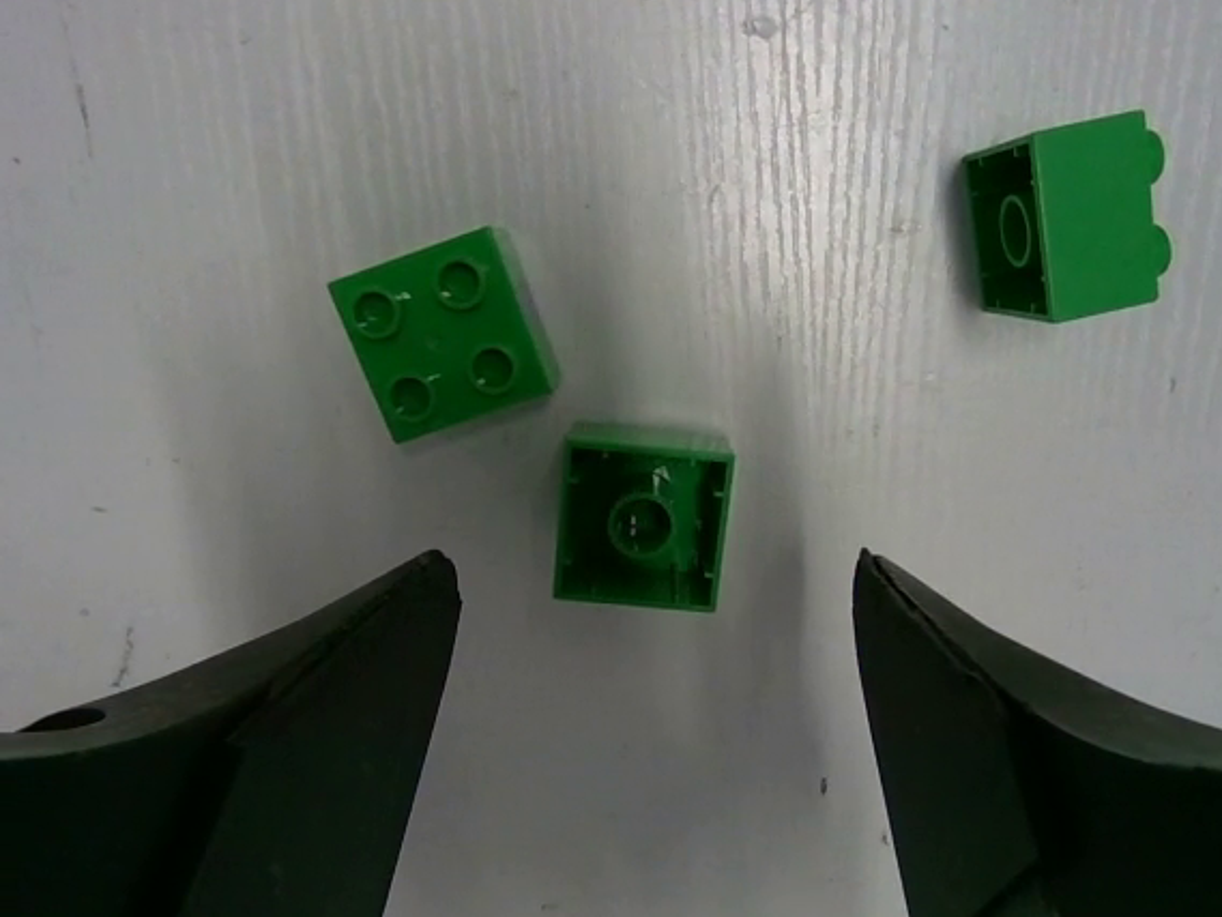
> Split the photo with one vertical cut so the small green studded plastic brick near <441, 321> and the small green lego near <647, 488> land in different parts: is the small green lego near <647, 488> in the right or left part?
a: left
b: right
b: right
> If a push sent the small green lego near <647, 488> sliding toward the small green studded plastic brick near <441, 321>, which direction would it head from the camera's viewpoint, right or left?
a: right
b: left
b: left
